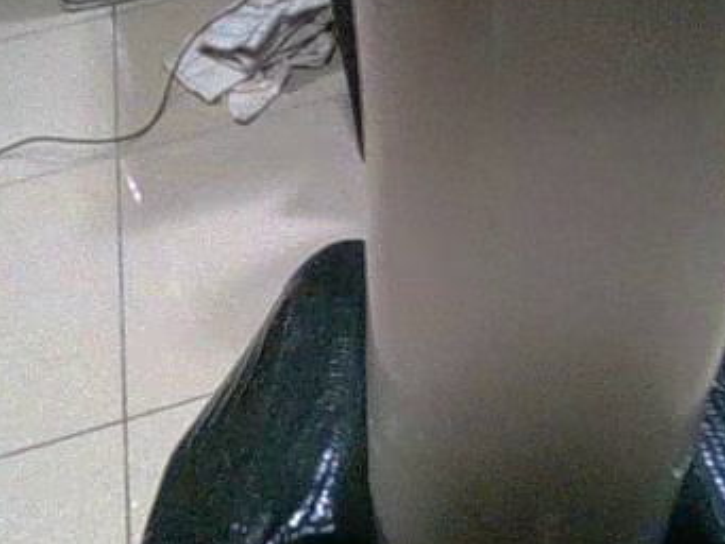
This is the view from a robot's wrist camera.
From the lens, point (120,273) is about 112.6 centimetres away.
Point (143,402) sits 97.1 centimetres from the camera.
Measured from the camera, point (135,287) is 110.1 centimetres away.
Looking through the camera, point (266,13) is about 134.9 centimetres away.
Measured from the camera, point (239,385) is 7.0 centimetres away.
